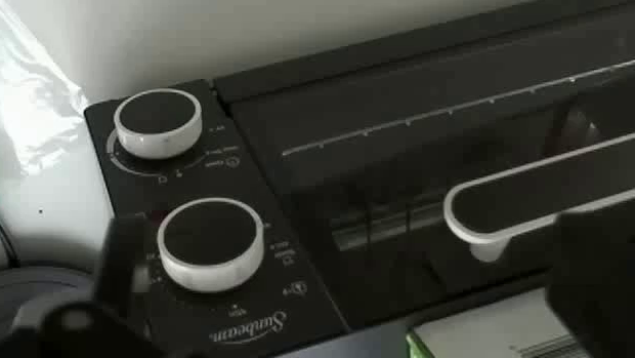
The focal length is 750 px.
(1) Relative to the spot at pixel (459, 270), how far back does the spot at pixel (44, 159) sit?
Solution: Around 0.107m, I think.
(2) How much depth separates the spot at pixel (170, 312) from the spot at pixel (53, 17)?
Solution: Estimated 0.094m.
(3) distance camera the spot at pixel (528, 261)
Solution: Around 0.311m.
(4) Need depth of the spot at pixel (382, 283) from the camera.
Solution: I'd estimate 0.301m.
